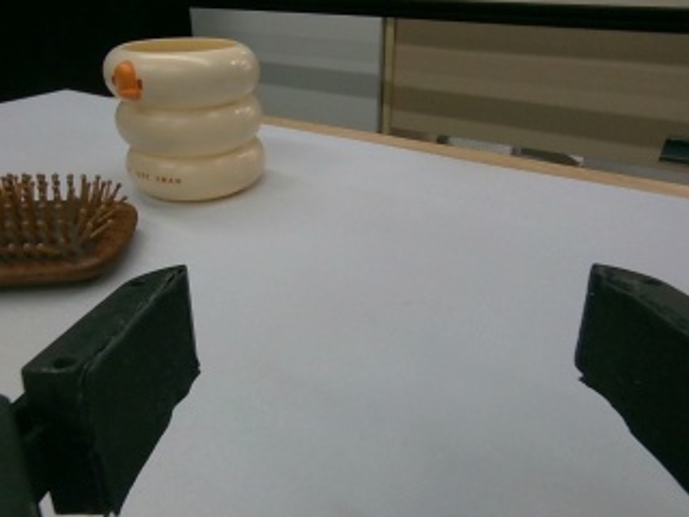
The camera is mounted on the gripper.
Would the cup make it through a 3.9 centimetres-wide passage? Yes or no?
No.
depth of the cup
Answer in cm. No need to be exact. Write numbers in words.
Thirty centimetres.
Depth reading at the hairbrush? Answer in cm. No need to be exact. Write numbers in words.
Twenty-five centimetres.
